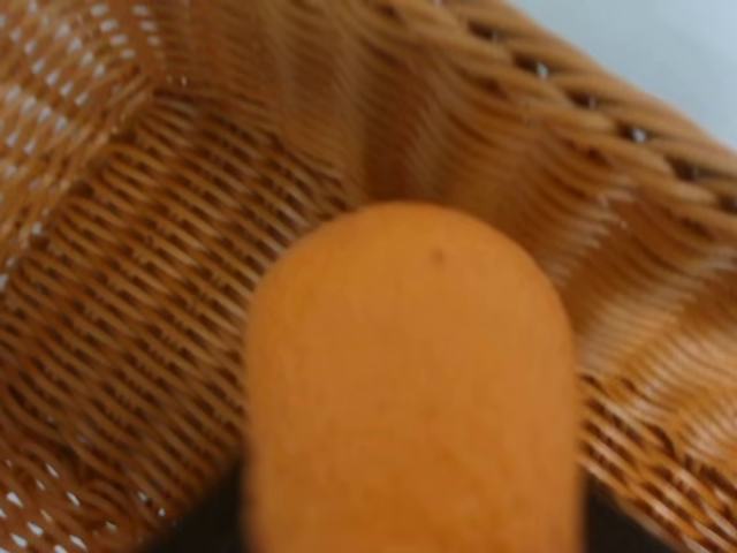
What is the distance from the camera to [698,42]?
20.5 centimetres

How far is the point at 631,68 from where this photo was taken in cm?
20.7

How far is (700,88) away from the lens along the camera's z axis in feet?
0.668

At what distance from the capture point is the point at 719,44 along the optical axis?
0.669 feet

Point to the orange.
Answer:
(409, 381)

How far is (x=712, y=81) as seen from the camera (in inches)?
8.01
